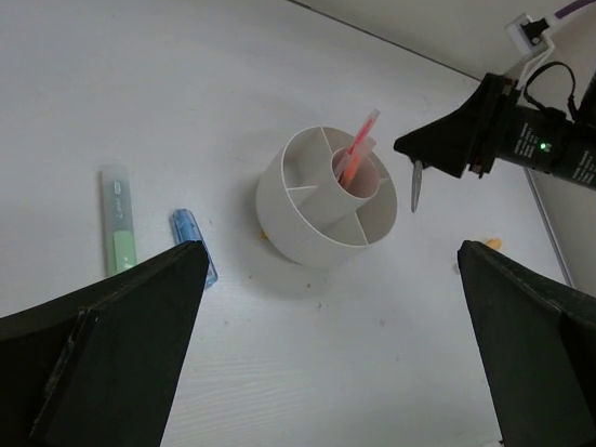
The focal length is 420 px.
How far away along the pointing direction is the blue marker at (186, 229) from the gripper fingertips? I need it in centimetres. about 16.4 centimetres
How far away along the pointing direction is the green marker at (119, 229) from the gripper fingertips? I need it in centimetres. about 14.3 centimetres
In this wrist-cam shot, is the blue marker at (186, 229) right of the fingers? no
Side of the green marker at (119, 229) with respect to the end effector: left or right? left
